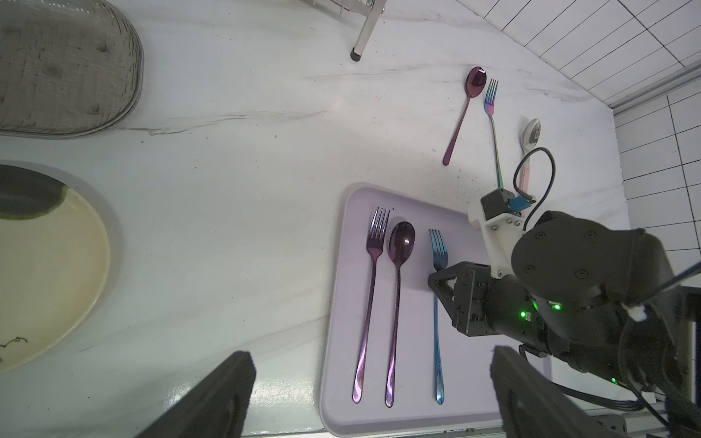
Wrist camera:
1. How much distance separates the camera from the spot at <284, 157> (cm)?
30.0
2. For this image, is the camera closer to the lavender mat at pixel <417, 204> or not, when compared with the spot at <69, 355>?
No
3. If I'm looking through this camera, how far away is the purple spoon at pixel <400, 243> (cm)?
31.9
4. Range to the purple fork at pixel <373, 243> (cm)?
31.9
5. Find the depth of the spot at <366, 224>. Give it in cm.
32.7
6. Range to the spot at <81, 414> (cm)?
19.8
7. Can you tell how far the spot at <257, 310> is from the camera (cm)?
26.0
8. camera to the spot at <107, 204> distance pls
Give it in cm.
22.6
